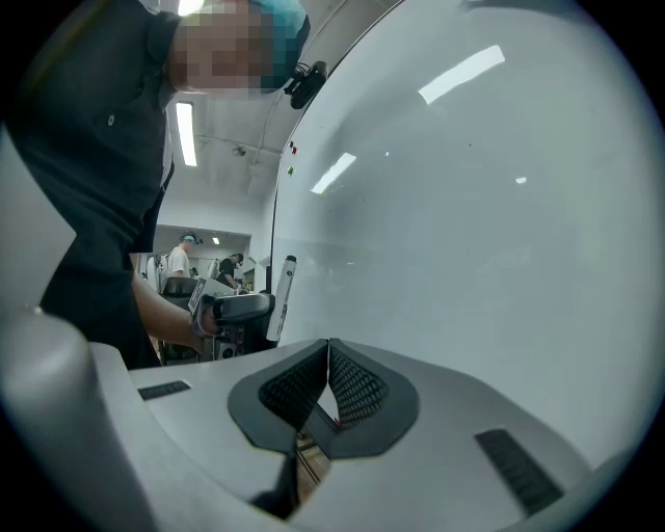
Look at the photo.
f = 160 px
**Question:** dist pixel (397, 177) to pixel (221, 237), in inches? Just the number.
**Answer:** 162.7

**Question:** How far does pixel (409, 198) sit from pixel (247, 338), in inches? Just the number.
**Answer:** 10.1

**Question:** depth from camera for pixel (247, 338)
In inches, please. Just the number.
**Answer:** 7.3

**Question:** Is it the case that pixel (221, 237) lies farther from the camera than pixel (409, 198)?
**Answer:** yes

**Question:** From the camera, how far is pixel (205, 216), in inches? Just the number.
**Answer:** 102.4

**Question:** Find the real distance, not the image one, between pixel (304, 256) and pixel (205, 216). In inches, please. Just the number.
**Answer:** 137.7

